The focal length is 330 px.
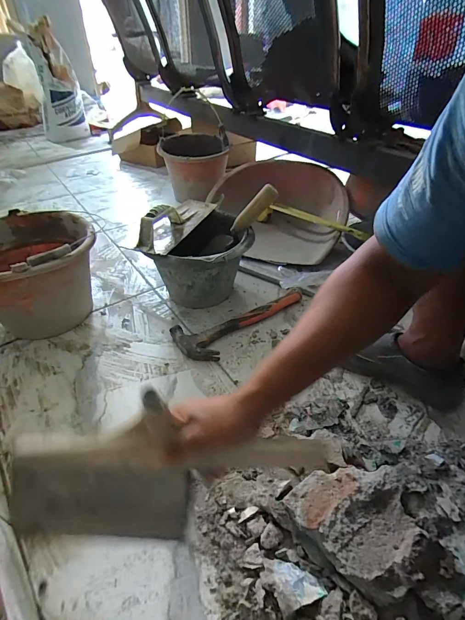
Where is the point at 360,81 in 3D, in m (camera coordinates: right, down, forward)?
(0.292, -0.520, 0.755)

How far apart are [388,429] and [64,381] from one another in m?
0.597

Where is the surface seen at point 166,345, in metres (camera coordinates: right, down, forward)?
(-0.142, 0.077, 0.716)

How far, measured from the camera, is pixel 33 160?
1.925 m

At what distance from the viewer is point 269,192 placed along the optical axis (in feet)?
2.332

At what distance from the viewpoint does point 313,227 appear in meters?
1.108

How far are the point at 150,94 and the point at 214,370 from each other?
203.6 centimetres

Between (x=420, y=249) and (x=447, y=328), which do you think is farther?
(x=447, y=328)

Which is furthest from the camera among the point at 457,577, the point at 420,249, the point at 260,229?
the point at 260,229

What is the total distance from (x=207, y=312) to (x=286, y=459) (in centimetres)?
47.1

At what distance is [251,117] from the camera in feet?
4.158

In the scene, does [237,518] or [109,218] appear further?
[109,218]

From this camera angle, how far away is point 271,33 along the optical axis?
0.902 metres

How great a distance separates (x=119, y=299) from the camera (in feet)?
2.793

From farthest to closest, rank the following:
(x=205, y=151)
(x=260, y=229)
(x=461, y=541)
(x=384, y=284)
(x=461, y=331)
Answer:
(x=205, y=151) → (x=260, y=229) → (x=461, y=331) → (x=461, y=541) → (x=384, y=284)

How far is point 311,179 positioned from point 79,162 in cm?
135.6

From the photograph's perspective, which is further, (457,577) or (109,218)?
(109,218)

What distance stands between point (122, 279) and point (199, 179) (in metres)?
0.557

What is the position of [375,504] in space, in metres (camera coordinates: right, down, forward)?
(0.186, 0.253, 0.434)

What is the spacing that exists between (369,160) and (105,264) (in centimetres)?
80.6

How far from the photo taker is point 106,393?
2.036 ft

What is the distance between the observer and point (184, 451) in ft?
1.217

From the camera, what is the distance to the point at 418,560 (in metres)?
0.390
